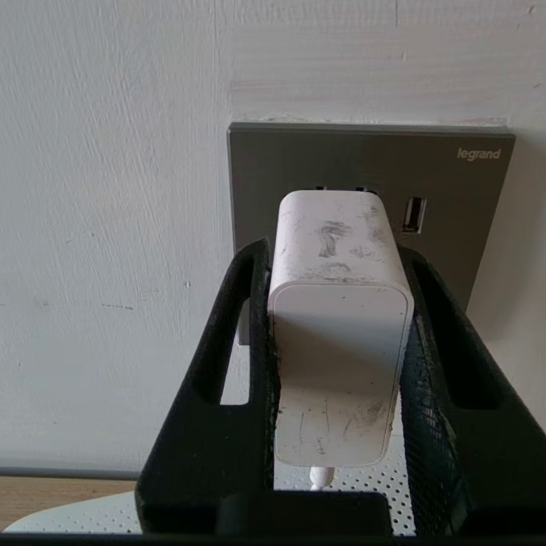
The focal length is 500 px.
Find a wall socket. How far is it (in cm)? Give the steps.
Pixel: (455, 197)
Edges: (228, 153), (492, 220)
Size in the image = √((492 - 228)² + (220 - 153)²) = 272 px
True size ≈ 9.0 cm
Depth = focal length · true size / size in the image = 500 · 9.0 / 272 = 16.5 cm
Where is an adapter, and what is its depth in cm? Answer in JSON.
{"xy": [339, 333], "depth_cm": 10.2}
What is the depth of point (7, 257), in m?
0.192
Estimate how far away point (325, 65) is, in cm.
14.7
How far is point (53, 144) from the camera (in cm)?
16.5
